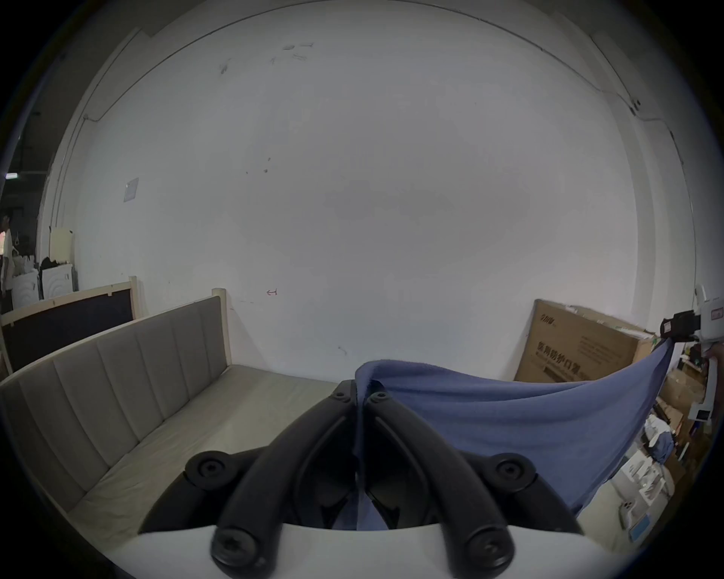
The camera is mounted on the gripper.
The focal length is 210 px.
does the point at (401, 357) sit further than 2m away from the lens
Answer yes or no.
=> No
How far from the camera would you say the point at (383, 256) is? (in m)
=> 0.849m or so.
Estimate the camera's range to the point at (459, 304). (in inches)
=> 34.2in or so.
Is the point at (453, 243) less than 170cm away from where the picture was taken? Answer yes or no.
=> Yes
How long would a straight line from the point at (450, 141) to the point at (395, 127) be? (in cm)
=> Somewhere around 25.1cm.
